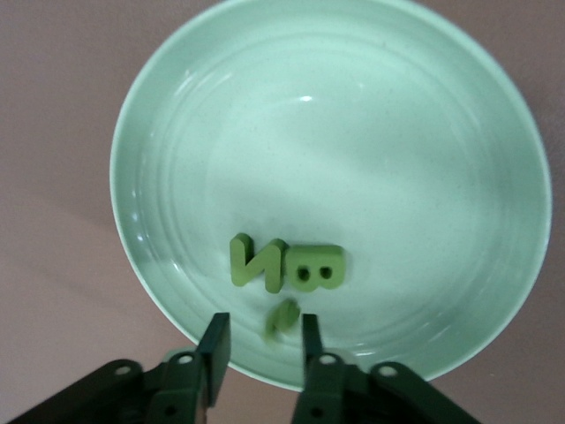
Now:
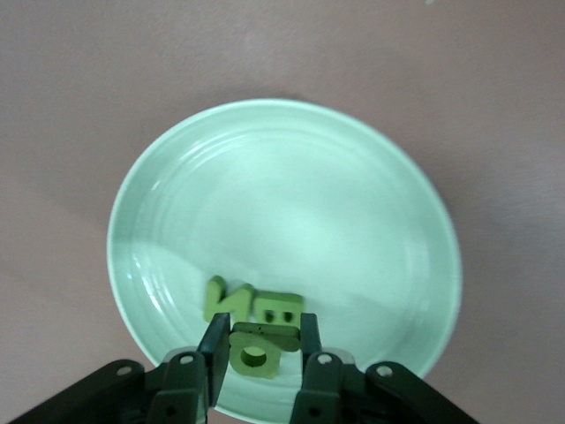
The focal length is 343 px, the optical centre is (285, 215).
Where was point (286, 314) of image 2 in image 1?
[323, 270]
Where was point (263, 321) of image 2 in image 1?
[296, 280]
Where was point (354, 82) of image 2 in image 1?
out of view
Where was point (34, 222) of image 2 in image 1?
[46, 199]
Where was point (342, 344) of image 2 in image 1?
[398, 297]
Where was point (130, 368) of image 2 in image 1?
on the gripper
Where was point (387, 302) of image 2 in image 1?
[450, 242]
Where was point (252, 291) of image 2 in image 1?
[283, 247]
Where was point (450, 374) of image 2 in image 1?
[539, 323]
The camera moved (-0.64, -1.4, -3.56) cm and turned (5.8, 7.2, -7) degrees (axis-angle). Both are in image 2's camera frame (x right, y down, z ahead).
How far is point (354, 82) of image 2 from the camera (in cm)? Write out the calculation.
Match in image 1: out of view, so can't triangulate
Estimated depth: about 18.1 cm
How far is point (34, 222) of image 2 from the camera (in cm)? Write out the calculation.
Match in image 1: (46, 199)
Lens distortion: small
With the camera's turn undone = (46, 199) rotated by (-5.8, -7.2, 7) degrees = (-21, 199)
Parallax in x = -21 - 34 = -55 px
Pixels from centre = -21 - 285 = -306 px
Depth = (focal length * move right - pixels from centre * move ahead) / parallax = (343 * (-0.64) - (-306) * (-3.56)) / (-55) = (-219.52 - 1089.36) / (-55) = -1308.88 / (-55) = 23.8 cm
